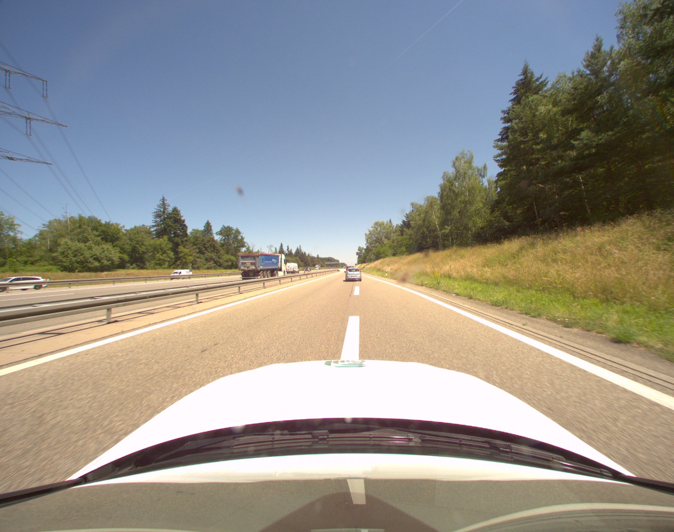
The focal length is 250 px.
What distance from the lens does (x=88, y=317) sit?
27.5ft

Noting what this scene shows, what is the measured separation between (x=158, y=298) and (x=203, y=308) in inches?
61.6

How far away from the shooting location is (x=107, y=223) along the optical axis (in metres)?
71.2

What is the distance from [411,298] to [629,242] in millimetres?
7763

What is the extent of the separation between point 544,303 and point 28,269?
79.3 meters

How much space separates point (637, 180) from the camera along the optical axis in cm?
1480

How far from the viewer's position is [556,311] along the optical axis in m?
6.81

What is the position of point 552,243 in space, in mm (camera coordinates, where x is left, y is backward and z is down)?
(-10963, -13134, -1073)

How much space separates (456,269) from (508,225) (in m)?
14.0

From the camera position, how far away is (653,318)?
5.48 m

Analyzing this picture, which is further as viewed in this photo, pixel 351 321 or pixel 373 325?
pixel 351 321

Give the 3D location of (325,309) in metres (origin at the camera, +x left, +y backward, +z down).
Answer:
(0.60, -9.32, 1.63)

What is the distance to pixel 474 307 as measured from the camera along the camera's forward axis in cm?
900

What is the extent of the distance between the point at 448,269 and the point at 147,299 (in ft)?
59.7

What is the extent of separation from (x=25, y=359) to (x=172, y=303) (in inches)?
298

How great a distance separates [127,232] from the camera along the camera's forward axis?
77538 mm

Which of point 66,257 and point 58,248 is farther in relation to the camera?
point 58,248

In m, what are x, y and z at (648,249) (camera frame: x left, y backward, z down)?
(-9.83, -8.07, -0.47)

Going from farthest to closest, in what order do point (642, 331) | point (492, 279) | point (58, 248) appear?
1. point (58, 248)
2. point (492, 279)
3. point (642, 331)

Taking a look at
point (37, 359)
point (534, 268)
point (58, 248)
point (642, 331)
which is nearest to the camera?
point (37, 359)

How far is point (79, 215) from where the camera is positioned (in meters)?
67.1

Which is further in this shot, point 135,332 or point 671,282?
point 671,282

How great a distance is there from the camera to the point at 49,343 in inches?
209
